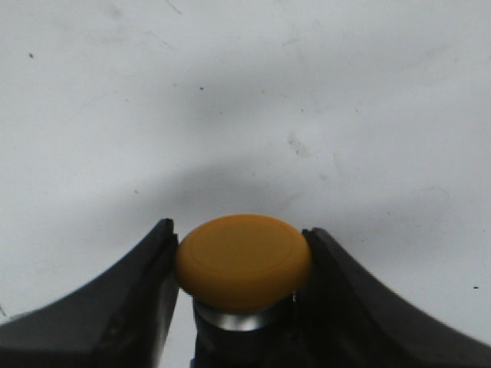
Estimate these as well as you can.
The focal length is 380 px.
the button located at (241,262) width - 4 cm.
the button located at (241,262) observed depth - 10 cm.
